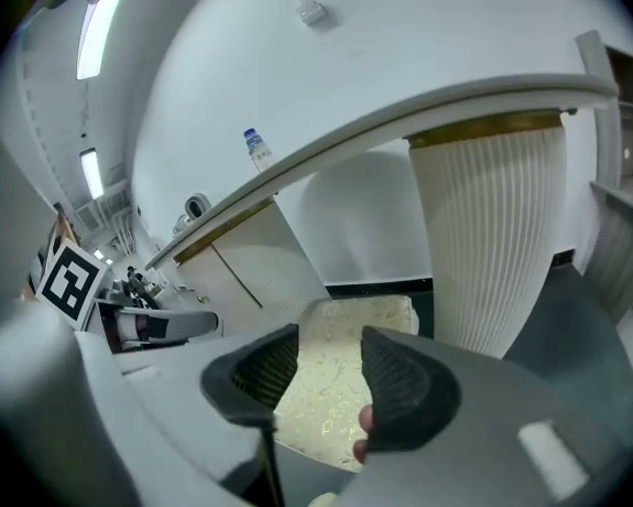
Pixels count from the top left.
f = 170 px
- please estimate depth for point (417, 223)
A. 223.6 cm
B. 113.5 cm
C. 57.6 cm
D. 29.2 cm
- C
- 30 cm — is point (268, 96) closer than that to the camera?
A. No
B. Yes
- A
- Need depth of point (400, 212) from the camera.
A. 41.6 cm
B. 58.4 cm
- B
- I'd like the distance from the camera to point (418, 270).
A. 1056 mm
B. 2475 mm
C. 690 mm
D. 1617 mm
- C
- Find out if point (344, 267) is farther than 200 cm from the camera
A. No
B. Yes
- A
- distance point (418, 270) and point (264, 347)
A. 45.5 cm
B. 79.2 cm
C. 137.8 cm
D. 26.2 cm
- B
